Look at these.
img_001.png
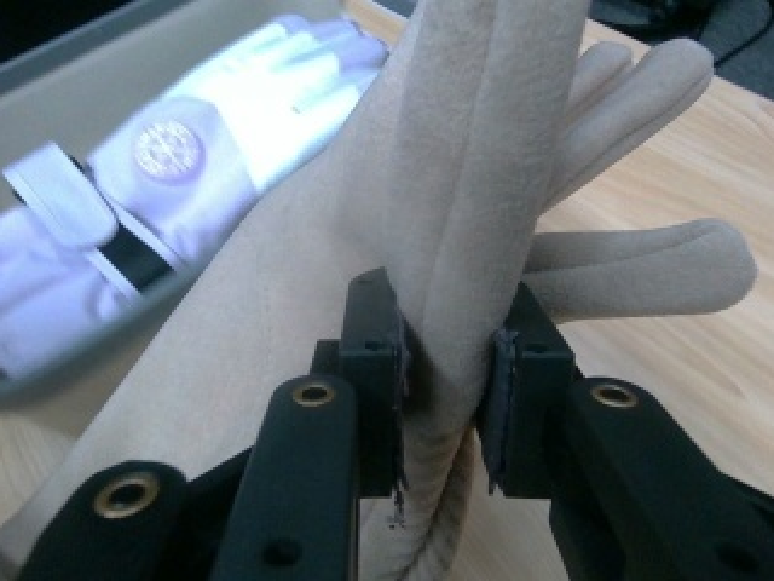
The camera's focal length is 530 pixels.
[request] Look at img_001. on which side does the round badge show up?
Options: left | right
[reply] left
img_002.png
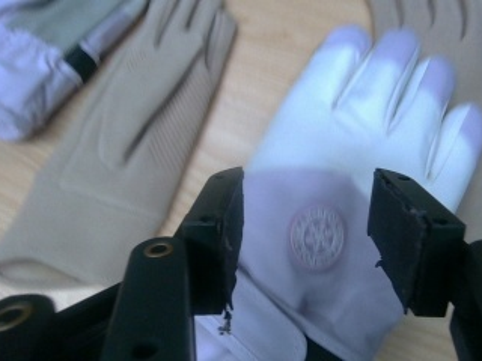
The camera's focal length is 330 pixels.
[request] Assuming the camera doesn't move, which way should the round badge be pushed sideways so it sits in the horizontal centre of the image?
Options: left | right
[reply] left
